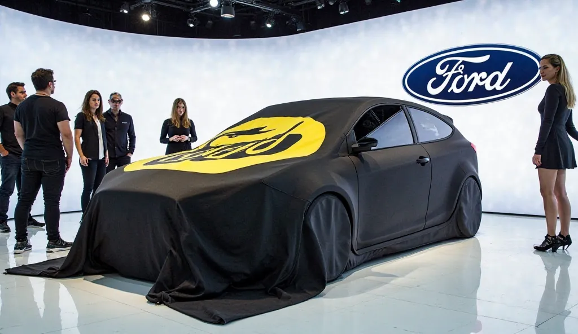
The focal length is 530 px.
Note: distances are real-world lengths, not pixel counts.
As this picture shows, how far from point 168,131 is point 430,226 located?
154 inches

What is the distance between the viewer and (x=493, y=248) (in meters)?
4.77

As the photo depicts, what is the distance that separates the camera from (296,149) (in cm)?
369

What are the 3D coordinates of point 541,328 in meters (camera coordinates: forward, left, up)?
(2.69, -1.28, -0.82)

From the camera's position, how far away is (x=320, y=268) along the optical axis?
325 cm

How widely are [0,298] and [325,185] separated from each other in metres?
2.18

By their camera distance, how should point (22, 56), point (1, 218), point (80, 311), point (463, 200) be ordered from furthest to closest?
1. point (22, 56)
2. point (1, 218)
3. point (463, 200)
4. point (80, 311)

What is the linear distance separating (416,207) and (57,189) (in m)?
3.18

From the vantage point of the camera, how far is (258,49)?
9680 millimetres

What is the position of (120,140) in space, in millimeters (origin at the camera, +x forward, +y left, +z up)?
(6715, 2135, 340)

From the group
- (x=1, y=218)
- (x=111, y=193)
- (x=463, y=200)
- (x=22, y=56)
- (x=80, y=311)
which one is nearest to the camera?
(x=80, y=311)

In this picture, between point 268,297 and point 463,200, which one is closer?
point 268,297

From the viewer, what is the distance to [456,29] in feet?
24.6

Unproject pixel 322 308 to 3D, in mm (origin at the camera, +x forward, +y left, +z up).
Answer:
(3021, -192, -806)

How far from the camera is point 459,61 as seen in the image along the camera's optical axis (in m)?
7.47

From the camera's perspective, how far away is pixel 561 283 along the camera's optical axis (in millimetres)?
3580

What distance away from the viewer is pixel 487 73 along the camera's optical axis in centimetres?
724

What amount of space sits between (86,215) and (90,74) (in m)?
5.07

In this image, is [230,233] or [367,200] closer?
[230,233]

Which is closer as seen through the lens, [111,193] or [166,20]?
[111,193]

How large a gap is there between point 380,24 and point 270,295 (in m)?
6.07

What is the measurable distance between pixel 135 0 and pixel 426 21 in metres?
4.70

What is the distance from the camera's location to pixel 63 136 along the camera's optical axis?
475 centimetres
